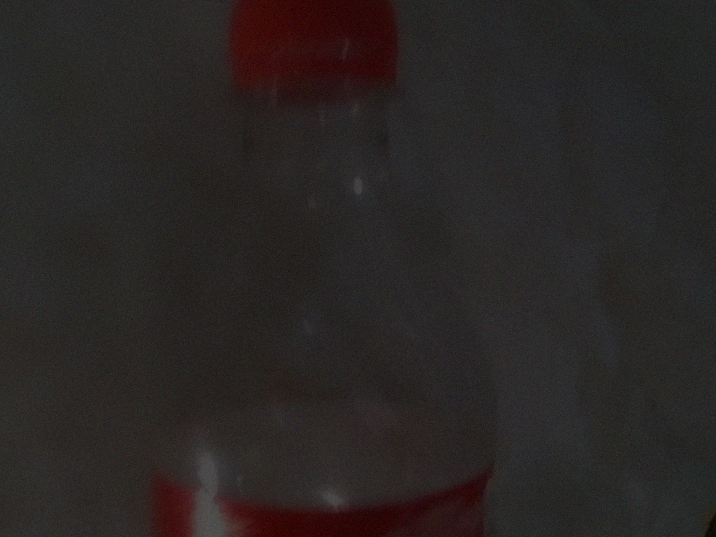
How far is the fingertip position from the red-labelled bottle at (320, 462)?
The red-labelled bottle at (320, 462) is 3.1 cm away.
